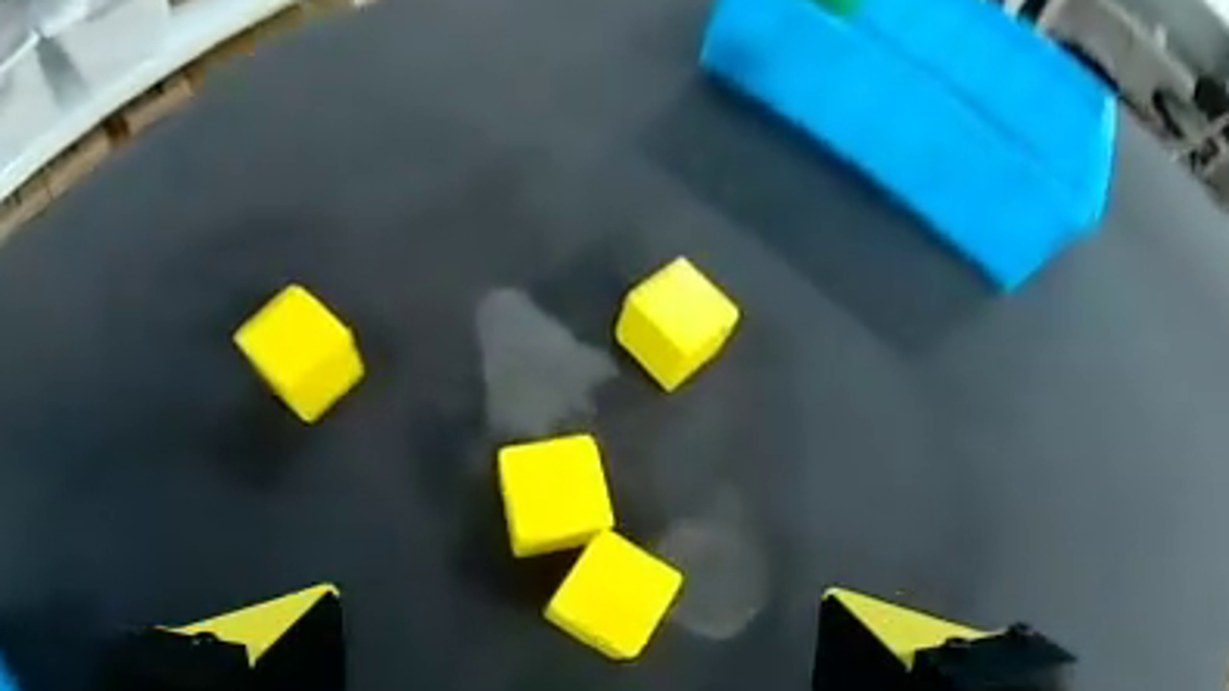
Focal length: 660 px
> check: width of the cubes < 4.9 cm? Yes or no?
yes
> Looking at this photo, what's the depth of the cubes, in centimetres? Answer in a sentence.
Along the camera's viewing axis, the cubes is 19.9 cm out.
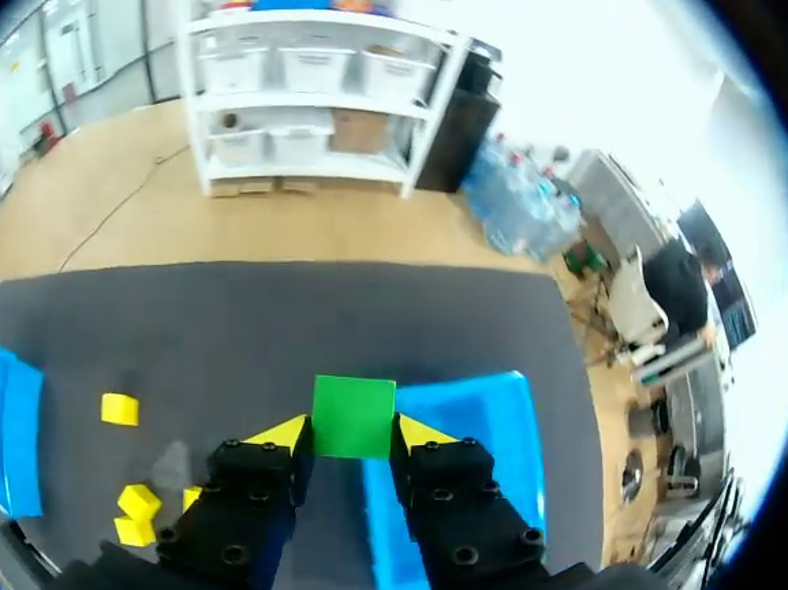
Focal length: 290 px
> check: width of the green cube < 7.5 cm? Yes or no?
yes
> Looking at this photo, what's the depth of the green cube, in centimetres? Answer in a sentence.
Along the camera's viewing axis, the green cube is 12.0 cm out.
